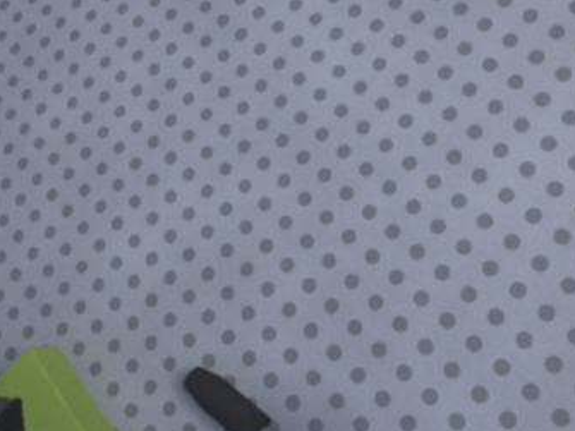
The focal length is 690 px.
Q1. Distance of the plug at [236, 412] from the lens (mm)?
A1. About 191 mm

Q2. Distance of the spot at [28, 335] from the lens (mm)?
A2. About 232 mm

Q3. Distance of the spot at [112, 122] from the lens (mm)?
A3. About 237 mm

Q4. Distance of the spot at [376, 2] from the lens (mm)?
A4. About 210 mm

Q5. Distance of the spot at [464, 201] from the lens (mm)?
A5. About 188 mm

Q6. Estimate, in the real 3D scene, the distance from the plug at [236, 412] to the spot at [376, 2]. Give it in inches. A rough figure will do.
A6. About 5 in

